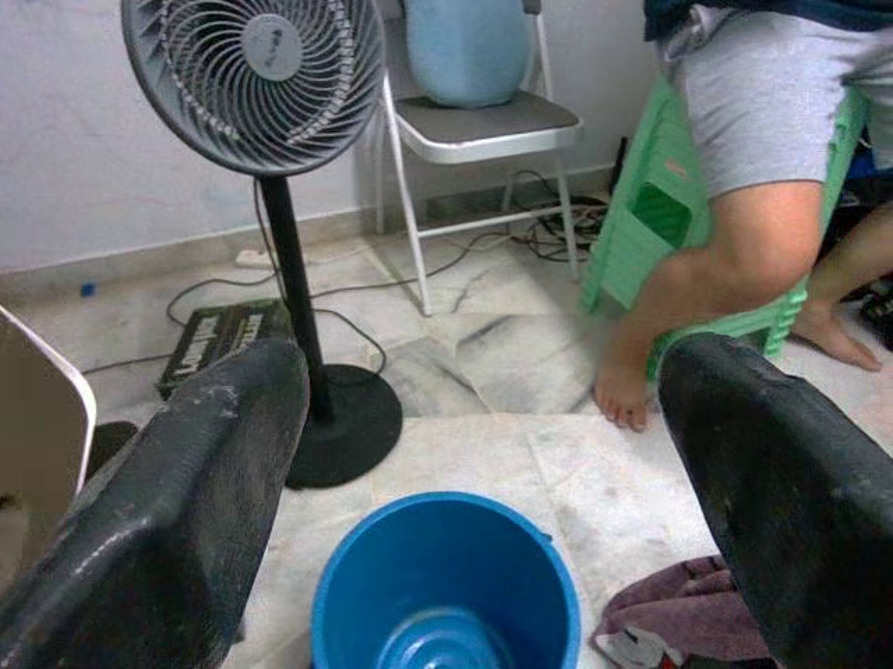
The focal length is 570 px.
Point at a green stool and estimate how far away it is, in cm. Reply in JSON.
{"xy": [659, 215], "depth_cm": 106.9}
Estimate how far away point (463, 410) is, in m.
1.081
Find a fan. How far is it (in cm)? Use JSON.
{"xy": [268, 84], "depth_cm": 59.1}
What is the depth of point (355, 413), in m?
1.035
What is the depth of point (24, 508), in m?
0.313
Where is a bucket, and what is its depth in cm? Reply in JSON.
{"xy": [461, 613], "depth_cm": 78.5}
